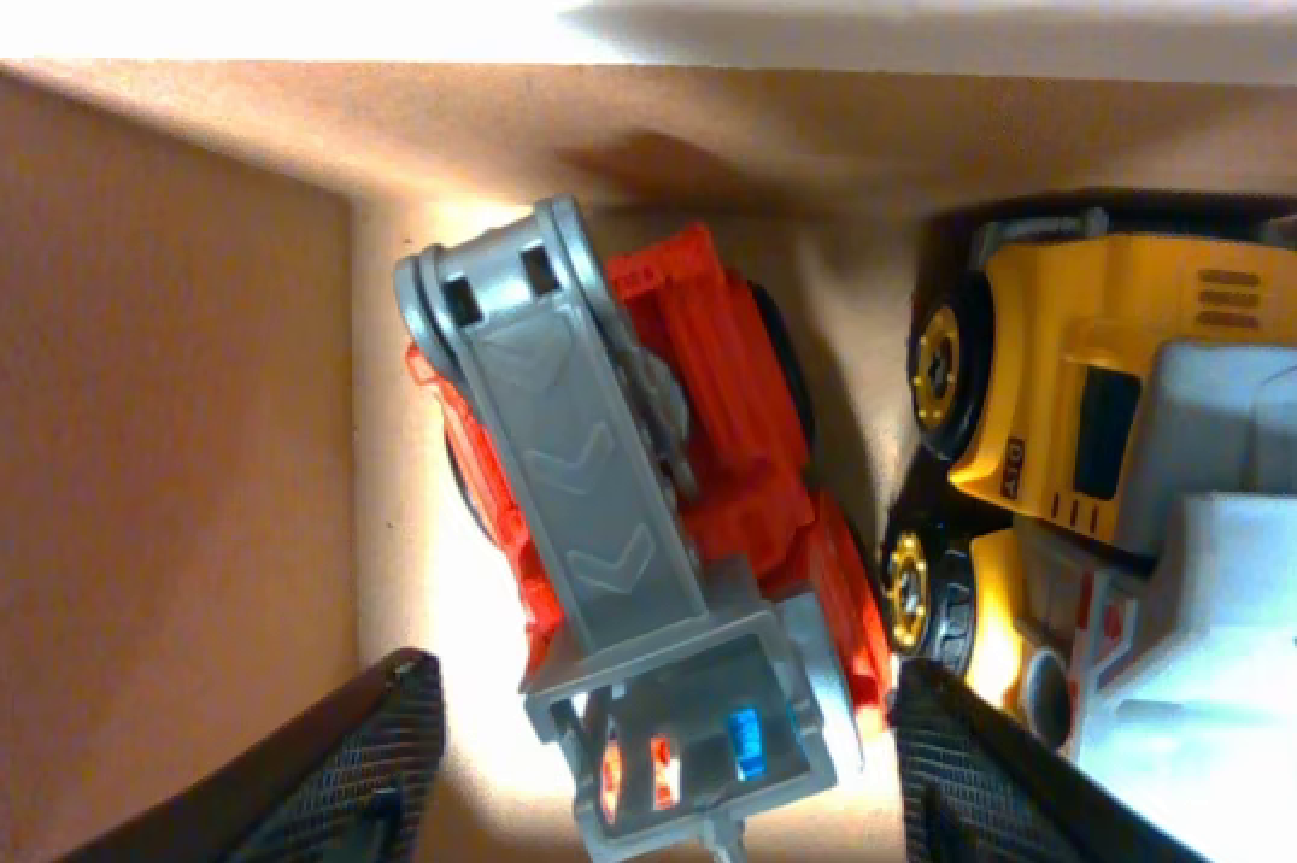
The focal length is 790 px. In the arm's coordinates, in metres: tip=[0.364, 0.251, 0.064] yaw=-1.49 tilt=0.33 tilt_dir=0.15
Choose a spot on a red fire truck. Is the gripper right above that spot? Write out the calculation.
Red fire truck: pixel (625, 509)
Where the gripper would land: (663, 686)
Error right in the picture: about -0.004 m
Error up in the picture: about 0.024 m
Picture right, in the arm's axes = (cos(yaw), sin(yaw)) = (cos(-1.49), sin(-1.49)) = (0.081, -0.997)
Picture up, in the arm's axes = (-sin(yaw), cos(yaw)) = (0.997, 0.081)
Move = error right * picture right + error up * picture up = -0.004 * (0.081, -0.997) + 0.024 * (0.997, 0.081) = (0.024, 0.006) m
New position = tip + move = (0.364, 0.251) + (0.024, 0.006) = (0.388, 0.257) m
Length of the move = sqrt(0.024^2 + 0.006^2) = 0.025 m
Lined up (within 0.02 m)? 0.025 >= 0.02, so no
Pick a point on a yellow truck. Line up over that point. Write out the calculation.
Yellow truck: pixel (1105, 362)
Where the gripper would land: (663, 686)
Error right in the picture: about 0.060 m
Error up in the picture: about 0.042 m
Picture right, in the arm's axes = (cos(yaw), sin(yaw)) = (cos(-1.49), sin(-1.49)) = (0.081, -0.997)
Picture up, in the arm's axes = (-sin(yaw), cos(yaw)) = (0.997, 0.081)
Move = error right * picture right + error up * picture up = 0.060 * (0.081, -0.997) + 0.042 * (0.997, 0.081) = (0.047, -0.056) m
New position = tip + move = (0.364, 0.251) + (0.047, -0.056) = (0.411, 0.195) m
Length of the move = sqrt(0.047^2 + (-0.056)^2) = 0.073 m
Lined up already (within 0.02 m)? 0.073 >= 0.02, so no
